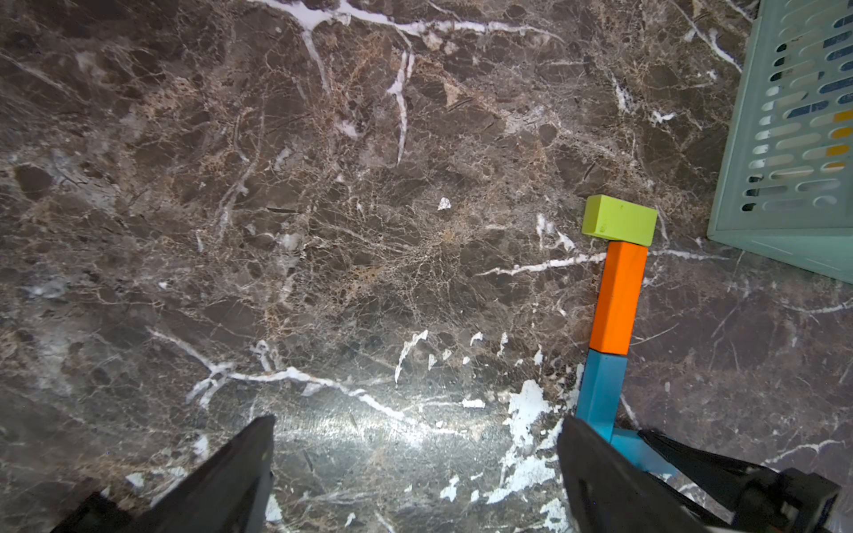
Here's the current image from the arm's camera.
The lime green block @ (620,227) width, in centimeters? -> 3.2 cm
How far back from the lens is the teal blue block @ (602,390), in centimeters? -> 25.6 cm
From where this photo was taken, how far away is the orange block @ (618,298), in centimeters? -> 25.3 cm
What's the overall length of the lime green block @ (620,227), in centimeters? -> 6.5 cm
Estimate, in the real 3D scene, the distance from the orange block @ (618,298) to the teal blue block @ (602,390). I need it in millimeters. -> 75 mm
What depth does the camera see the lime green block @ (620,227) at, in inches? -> 9.7 in
